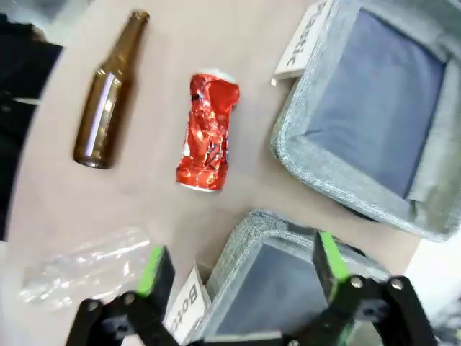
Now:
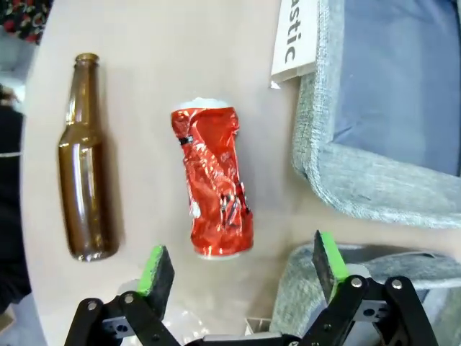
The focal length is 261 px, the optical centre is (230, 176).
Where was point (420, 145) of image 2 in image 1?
[376, 163]
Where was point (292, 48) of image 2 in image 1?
[294, 58]
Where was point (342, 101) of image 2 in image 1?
[321, 109]
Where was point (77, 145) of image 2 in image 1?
[112, 75]
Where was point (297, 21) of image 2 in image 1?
[304, 40]
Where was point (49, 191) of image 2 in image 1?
[66, 109]
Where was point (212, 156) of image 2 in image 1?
[213, 113]
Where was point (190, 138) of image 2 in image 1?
[201, 96]
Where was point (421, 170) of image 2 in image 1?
[371, 180]
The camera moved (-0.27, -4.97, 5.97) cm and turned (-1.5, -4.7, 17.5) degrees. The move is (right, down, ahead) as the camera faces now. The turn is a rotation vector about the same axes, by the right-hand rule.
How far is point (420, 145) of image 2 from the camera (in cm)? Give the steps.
Same point in image 1: (376, 163)
Lens distortion: too large to triangulate
Depth ≈ 21.4 cm
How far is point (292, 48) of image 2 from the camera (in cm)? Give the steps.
Same point in image 1: (294, 58)
Lens distortion: too large to triangulate
Depth ≈ 18.6 cm
